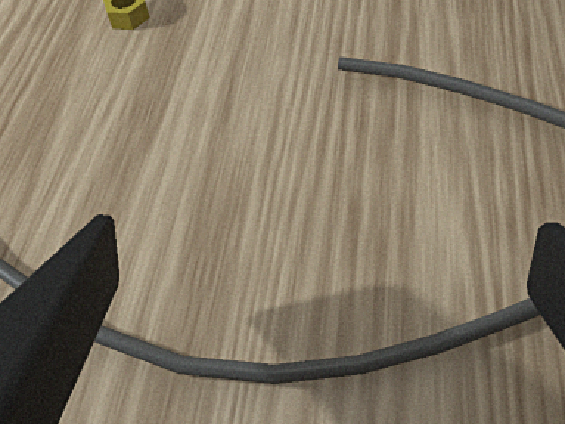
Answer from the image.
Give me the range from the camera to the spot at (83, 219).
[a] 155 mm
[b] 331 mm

[a]

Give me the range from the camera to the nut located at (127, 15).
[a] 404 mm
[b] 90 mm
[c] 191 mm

[c]

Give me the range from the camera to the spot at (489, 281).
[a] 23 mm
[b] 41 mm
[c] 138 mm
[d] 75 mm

[c]

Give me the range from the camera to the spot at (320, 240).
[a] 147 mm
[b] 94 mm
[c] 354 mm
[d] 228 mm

[a]

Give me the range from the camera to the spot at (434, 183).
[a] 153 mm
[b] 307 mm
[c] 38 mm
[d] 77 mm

[a]

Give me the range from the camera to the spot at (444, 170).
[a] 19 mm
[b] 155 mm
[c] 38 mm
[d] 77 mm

[b]

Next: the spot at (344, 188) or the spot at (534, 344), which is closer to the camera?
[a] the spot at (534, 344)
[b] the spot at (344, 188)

[a]

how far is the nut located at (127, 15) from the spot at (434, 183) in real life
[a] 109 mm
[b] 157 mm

[a]

